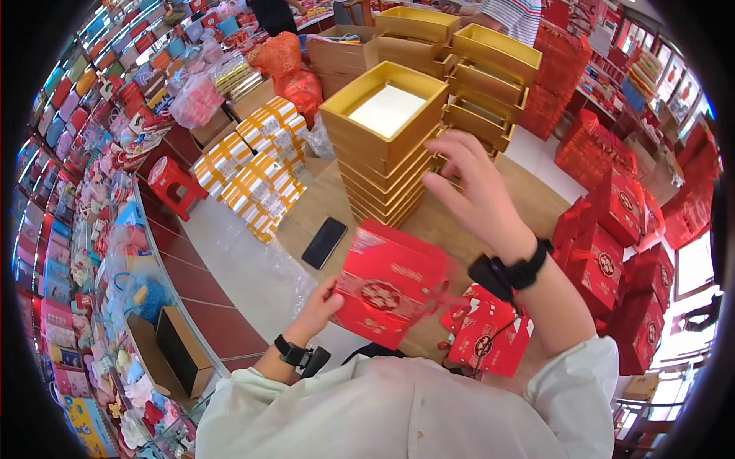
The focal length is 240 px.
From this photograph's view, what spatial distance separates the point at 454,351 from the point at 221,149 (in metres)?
1.524

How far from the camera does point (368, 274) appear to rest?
32.9cm

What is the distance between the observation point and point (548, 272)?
7.63 inches

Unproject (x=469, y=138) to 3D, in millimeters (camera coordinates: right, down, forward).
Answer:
(106, -102, 224)

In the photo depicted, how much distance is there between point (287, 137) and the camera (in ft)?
4.472

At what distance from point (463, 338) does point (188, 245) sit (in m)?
2.194

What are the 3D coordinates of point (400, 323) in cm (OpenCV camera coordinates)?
(4.6, 14.1, 34.5)

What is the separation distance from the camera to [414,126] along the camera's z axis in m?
0.290

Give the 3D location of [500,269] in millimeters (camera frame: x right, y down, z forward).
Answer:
(150, 43, 240)

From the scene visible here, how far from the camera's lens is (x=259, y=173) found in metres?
1.175

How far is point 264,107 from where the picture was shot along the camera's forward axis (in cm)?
125.0

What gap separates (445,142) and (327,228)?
53.9cm

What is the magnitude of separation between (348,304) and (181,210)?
224.3 cm

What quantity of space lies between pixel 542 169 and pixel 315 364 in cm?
204.6

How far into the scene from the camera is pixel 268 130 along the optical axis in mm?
1236

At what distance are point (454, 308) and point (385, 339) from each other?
0.327 metres

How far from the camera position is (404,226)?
72.3cm

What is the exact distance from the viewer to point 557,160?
1.483 m
